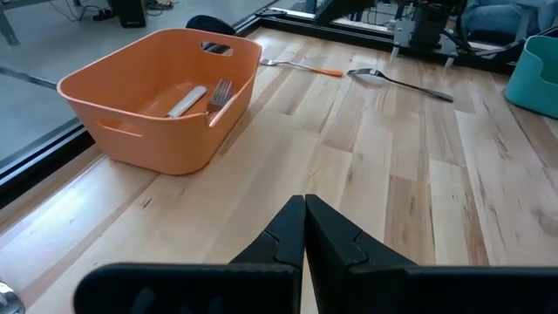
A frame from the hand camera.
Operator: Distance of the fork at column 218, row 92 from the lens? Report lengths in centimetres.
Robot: About 39.0 centimetres from the camera.
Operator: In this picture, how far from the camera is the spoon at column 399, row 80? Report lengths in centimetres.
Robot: About 49.9 centimetres from the camera.
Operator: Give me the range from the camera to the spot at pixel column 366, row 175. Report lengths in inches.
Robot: 12.1 inches or so.
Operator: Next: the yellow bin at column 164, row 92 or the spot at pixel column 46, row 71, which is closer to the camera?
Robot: Looks like the yellow bin at column 164, row 92.
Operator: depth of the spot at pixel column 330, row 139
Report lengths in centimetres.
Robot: Its depth is about 35.3 centimetres.
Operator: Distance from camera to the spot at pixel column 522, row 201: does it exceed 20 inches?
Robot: no
